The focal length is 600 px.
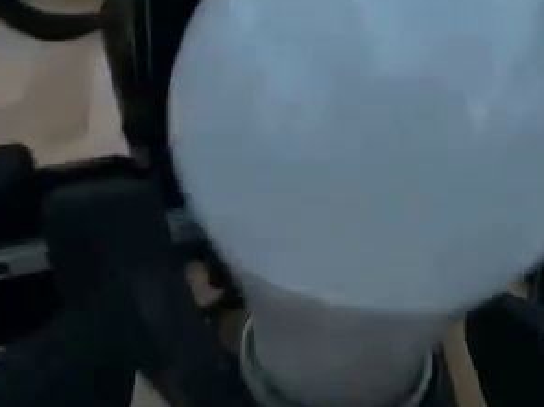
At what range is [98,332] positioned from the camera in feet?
0.279

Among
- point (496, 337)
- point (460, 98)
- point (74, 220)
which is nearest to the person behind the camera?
point (460, 98)

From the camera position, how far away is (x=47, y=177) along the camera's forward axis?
156mm

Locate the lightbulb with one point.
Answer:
(384, 162)

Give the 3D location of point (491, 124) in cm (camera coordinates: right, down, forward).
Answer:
(2.2, -0.8, 6.1)

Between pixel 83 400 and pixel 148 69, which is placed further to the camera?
pixel 148 69

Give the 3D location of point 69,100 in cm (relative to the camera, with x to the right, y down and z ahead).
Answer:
(-13.1, -6.7, 38.0)

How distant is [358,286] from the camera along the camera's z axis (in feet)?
0.215

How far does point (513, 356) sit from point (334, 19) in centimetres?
6.0

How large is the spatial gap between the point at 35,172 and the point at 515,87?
12.8 centimetres

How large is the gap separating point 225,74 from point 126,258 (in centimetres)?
7.9

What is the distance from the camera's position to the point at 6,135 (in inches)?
13.59

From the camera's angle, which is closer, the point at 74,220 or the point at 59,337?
the point at 59,337

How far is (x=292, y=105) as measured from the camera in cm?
6.2

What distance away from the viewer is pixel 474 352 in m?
0.106

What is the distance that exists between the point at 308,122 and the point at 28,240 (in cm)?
11.7

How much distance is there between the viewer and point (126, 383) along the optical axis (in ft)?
0.320

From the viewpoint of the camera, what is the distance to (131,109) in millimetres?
171
